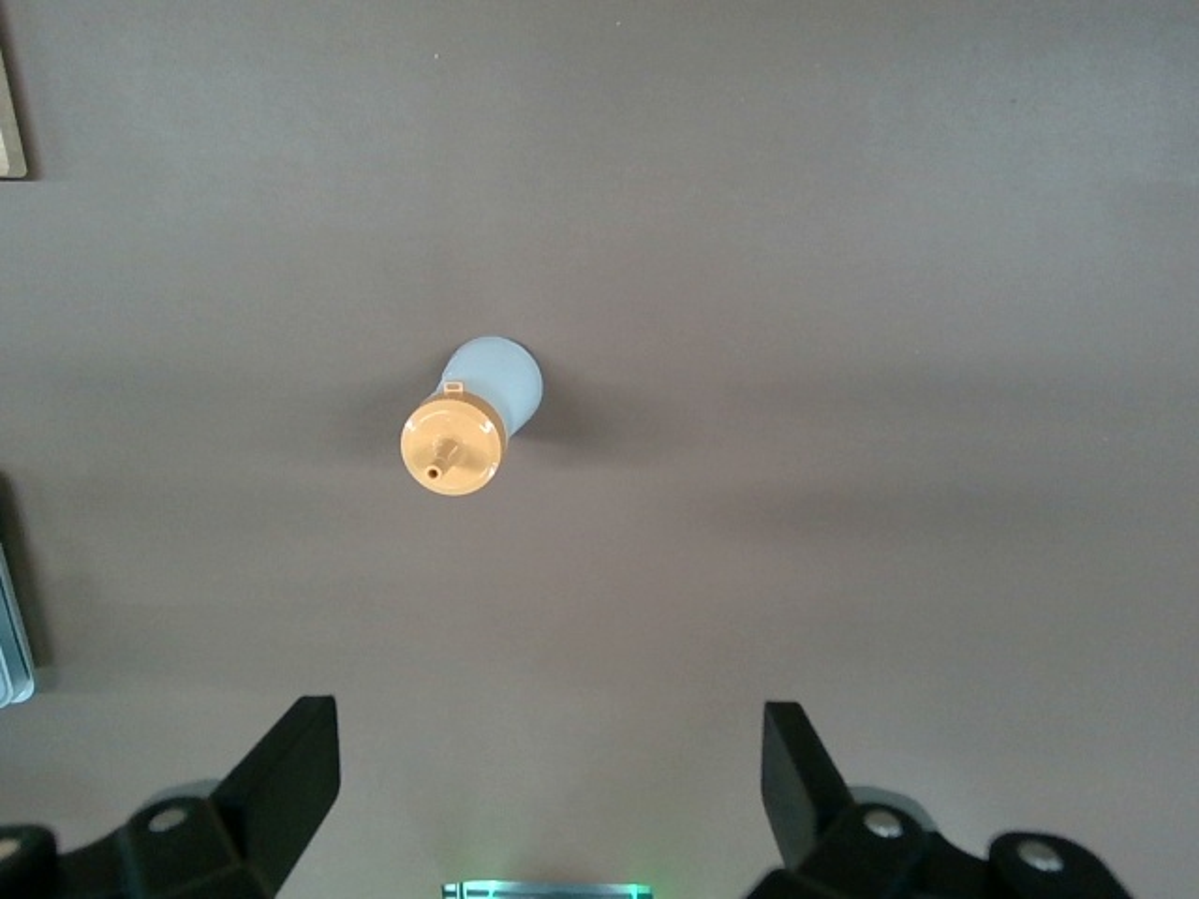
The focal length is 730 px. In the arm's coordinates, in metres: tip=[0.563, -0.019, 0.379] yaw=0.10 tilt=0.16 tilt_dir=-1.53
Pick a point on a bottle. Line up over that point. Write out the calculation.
Bottle: at (471, 420)
Spot straight below the gripper: (588, 391)
Offset right in the image ≈ -0.058 m
Offset up in the image ≈ 0.018 m (as if seen from straight overhead; perspective puts the point's pixel below the landing spot)
Image right, in the arm's axes = (cos(yaw), sin(yaw)) = (cos(0.10), sin(0.10)) = (0.995, 0.100)
Image up, in the arm's axes = (-sin(yaw), cos(yaw)) = (-0.100, 0.995)
Move = offset right × image right + offset up × image up = -0.058 × (0.995, 0.100) + 0.018 × (-0.100, 0.995) = (-0.060, 0.012) m
New position = tip + move = (0.563, -0.019) + (-0.060, 0.012) = (0.503, -0.007) m
Distance to move = √((-0.060)² + 0.012²) = 0.061 m
Lined up already (within 0.02 m)? 0.061 ≥ 0.02, so no
